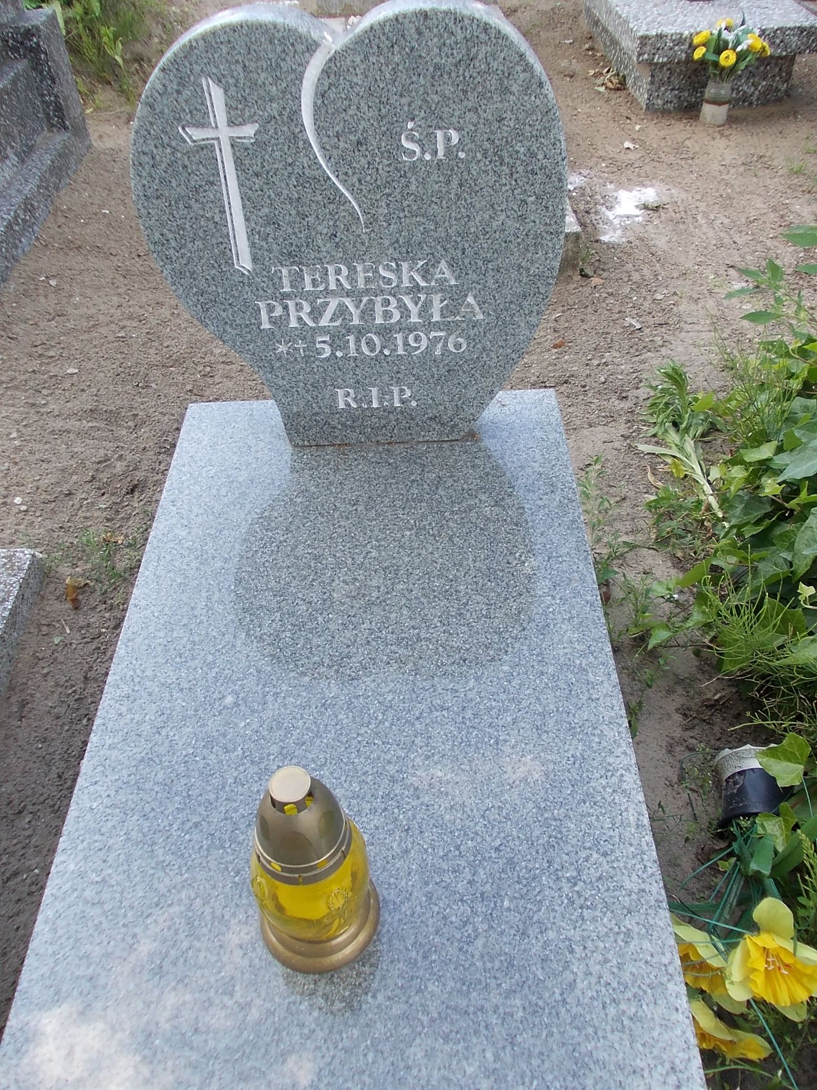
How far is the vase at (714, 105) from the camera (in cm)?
273.4
